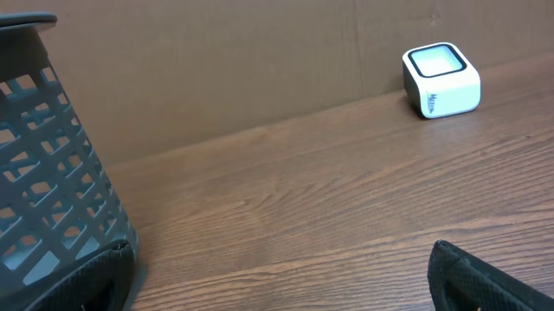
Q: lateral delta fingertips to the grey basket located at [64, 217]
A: 17 centimetres to the left.
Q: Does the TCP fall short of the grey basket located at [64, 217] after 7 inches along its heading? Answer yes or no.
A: No.
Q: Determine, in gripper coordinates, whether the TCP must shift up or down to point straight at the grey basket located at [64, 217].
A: Down.
